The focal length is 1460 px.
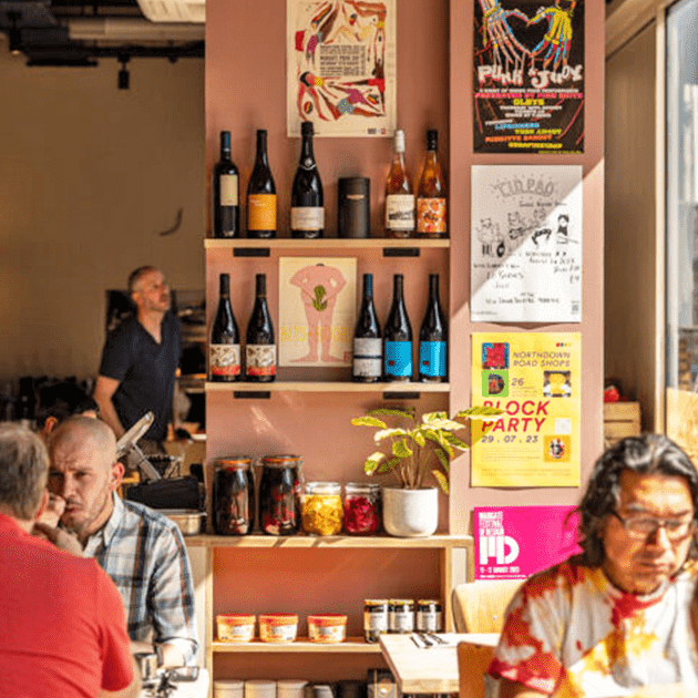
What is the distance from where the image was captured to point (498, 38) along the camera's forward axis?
191 inches

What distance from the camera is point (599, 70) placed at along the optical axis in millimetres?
4887

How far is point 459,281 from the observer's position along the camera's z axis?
4871 mm

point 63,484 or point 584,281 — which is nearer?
point 63,484

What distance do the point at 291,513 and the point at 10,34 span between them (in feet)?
16.6

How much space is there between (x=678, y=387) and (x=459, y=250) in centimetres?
311

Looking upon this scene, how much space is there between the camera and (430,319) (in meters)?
4.87

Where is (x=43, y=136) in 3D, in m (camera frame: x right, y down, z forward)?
(-2.27, -1.58, 10.85)

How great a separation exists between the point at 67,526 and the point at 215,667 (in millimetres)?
1289

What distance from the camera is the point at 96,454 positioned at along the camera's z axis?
3.70m

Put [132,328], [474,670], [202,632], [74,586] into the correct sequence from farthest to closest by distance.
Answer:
[132,328] → [202,632] → [474,670] → [74,586]

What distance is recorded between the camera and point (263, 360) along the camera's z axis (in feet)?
15.8

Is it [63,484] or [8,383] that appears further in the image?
[8,383]

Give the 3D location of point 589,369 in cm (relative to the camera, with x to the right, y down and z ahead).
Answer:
(81, 7, 490)

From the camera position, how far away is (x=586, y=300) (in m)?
4.90

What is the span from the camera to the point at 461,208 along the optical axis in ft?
16.0

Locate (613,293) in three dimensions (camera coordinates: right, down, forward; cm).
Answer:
(165, -35, 912)

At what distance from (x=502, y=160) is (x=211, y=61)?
102cm

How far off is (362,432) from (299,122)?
1066 mm

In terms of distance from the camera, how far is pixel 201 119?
1089 cm

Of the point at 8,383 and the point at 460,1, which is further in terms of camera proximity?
the point at 8,383

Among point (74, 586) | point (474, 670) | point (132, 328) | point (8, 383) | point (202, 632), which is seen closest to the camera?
point (74, 586)

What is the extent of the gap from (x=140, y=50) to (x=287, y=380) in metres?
5.83
